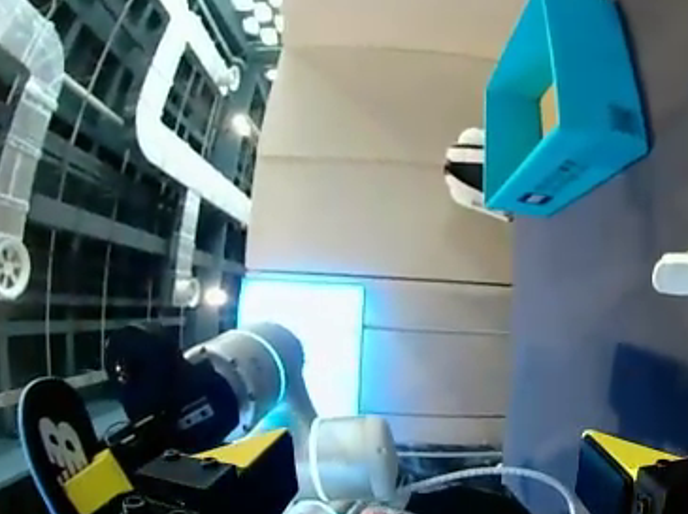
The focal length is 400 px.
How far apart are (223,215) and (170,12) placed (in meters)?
3.546

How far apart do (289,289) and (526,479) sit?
1.452 m

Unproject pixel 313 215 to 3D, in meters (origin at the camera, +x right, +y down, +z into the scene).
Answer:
(-0.169, -0.226, 2.174)

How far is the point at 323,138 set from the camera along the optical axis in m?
2.226

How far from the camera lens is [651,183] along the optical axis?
393 mm

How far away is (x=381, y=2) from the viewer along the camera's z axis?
1.995 m

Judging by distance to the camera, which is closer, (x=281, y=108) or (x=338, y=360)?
(x=338, y=360)

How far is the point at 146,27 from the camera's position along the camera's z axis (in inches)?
169.54

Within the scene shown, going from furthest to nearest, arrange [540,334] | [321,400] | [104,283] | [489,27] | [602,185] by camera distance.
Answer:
[104,283] > [489,27] > [321,400] > [540,334] > [602,185]

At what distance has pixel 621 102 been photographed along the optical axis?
0.407m

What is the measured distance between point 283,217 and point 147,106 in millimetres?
3522

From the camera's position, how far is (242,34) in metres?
5.623

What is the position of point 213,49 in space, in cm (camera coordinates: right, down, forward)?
(-208.5, -304.7, 513.3)

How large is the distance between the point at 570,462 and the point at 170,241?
20.881 ft

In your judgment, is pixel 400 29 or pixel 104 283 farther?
pixel 104 283

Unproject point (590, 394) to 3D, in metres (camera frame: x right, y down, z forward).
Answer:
(0.378, 0.214, 0.504)

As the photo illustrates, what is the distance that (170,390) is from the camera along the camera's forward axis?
265 mm

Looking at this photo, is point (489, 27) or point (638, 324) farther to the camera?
point (489, 27)

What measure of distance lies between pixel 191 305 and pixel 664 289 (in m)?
6.640

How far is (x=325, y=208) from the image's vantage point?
2.174 metres

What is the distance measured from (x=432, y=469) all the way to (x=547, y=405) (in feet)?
5.065

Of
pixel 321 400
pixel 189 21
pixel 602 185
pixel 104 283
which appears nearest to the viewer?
pixel 602 185

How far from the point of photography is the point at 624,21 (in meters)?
0.425
